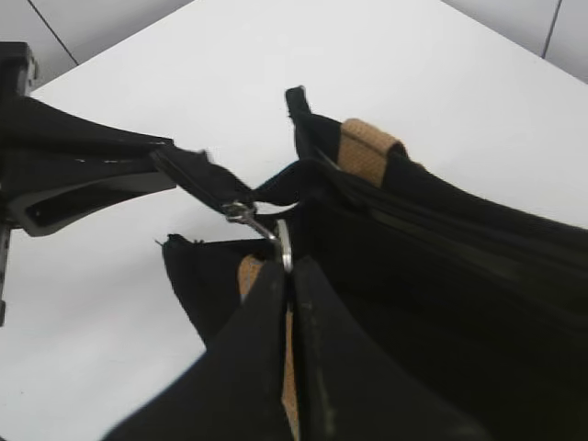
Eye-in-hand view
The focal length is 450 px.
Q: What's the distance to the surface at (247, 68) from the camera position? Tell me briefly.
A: Close to 0.522 m.
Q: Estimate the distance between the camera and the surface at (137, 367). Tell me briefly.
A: Depth: 0.338 m.
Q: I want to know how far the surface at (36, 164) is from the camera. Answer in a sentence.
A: It's roughly 0.201 m from the lens.
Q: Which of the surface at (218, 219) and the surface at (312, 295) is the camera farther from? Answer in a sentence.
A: The surface at (218, 219) is the farther one.
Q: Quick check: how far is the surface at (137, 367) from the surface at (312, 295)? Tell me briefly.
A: Roughly 0.289 m in a straight line.
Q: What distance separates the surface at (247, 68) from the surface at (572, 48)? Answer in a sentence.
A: They're about 0.341 m apart.
